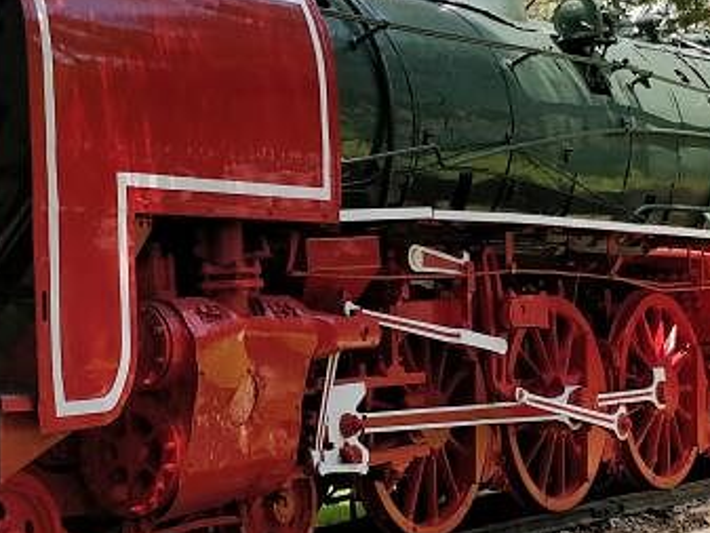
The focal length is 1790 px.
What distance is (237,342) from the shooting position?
7187mm

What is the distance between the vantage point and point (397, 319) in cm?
855

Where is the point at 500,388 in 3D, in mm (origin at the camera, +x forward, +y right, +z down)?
(9382, 761, 638)

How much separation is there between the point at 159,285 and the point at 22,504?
109 cm

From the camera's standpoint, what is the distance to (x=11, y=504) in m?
6.66

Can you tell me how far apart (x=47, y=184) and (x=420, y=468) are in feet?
12.0

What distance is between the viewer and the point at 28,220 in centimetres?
666

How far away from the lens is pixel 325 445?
26.4ft

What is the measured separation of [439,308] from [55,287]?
3.12 metres

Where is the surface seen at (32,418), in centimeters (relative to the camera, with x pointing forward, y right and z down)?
(641, -115, 54)

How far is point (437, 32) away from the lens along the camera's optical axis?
9.06 m

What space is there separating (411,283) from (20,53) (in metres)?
2.93

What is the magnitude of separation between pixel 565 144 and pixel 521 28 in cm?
76

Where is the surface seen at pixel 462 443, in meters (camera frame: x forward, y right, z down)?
(9.49, 0.57, 0.93)

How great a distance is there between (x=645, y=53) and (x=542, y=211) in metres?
1.96

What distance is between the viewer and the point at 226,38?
24.1 ft

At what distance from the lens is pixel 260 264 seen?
7.76m

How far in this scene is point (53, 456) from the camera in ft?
23.2
